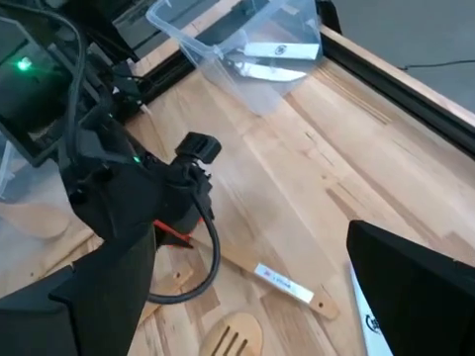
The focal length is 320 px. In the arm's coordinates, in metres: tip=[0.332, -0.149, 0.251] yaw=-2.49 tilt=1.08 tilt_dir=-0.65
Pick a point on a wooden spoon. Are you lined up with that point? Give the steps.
Wooden spoon: pixel (235, 336)
Where the gripper would land if it went straight down: (366, 352)
Offset right in the image: about -0.126 m
Offset up in the image: about 0.022 m
Image right, in the arm's axes = (cos(yaw), sin(yaw)) = (cos(-2.49), sin(-2.49)) = (-0.795, -0.606)
Image up, in the arm's axes = (-sin(yaw), cos(yaw)) = (0.606, -0.795)
Move = offset right * image right + offset up * image up = -0.126 * (-0.795, -0.606) + 0.022 * (0.606, -0.795) = (0.114, 0.059) m
New position = tip + move = (0.332, -0.149) + (0.114, 0.059) = (0.446, -0.090) m
Length of the move = sqrt(0.114^2 + 0.059^2) = 0.128 m
Lined up (within 0.02 m)? 0.128 >= 0.02, so no
